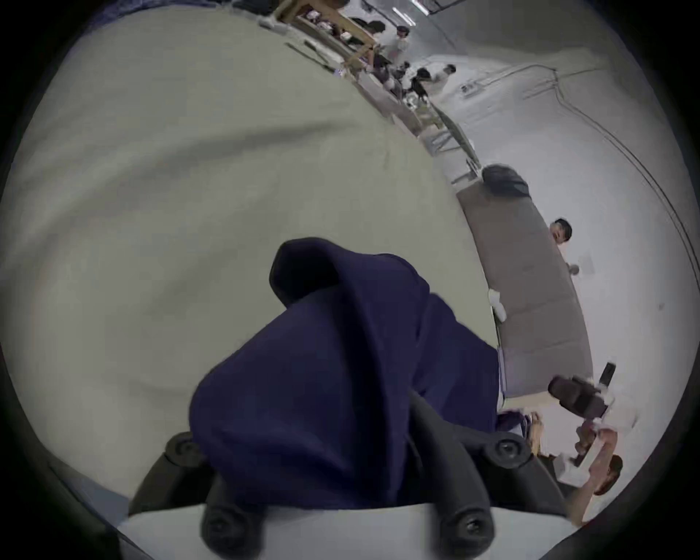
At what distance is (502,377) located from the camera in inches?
22.68

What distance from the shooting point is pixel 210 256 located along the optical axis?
0.111 metres

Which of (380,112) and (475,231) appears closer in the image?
(380,112)

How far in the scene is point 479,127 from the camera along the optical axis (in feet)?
8.260

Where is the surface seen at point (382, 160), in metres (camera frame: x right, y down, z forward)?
(0.070, -0.256, 0.392)

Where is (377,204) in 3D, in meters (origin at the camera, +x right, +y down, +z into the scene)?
(0.041, -0.114, 0.295)

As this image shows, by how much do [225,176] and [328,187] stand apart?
4.67 inches

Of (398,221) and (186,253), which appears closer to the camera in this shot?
(186,253)

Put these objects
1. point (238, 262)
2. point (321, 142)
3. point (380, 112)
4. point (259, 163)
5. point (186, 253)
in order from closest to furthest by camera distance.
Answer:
point (186, 253) → point (238, 262) → point (259, 163) → point (321, 142) → point (380, 112)

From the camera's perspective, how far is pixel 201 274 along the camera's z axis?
104mm

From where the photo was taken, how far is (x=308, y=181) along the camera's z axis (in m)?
0.199

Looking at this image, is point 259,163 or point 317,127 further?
point 317,127

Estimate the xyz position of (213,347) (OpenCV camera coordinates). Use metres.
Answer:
(-0.078, 0.038, 0.098)

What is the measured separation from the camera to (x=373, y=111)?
53.8cm

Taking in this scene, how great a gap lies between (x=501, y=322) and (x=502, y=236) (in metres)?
0.396

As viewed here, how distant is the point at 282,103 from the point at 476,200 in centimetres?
107.3

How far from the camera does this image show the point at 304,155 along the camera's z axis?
210 millimetres

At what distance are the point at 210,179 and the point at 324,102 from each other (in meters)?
0.335

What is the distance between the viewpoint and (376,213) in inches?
11.04

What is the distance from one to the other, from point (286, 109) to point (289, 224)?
19.7 centimetres

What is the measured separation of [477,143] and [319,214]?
388.8 cm

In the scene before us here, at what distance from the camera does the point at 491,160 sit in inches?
90.37

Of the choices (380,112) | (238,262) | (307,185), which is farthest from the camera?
(380,112)
